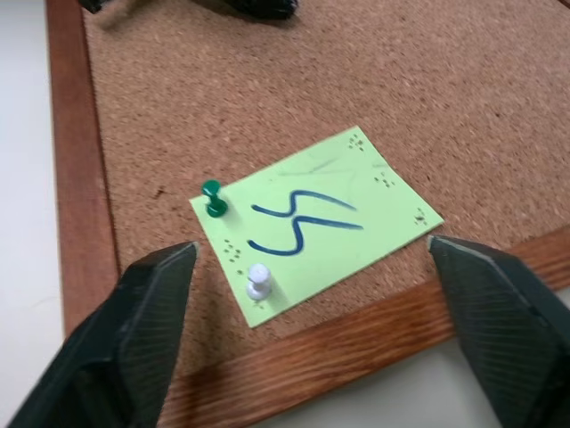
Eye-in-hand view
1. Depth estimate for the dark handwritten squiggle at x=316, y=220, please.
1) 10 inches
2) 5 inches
2
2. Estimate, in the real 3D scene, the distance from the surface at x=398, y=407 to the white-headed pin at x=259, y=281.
2 inches
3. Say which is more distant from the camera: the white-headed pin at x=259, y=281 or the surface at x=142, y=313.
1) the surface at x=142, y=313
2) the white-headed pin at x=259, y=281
2
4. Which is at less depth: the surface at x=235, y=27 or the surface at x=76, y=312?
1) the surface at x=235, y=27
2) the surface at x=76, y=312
2
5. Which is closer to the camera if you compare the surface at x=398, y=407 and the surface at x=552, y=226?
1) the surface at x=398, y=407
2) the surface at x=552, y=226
1
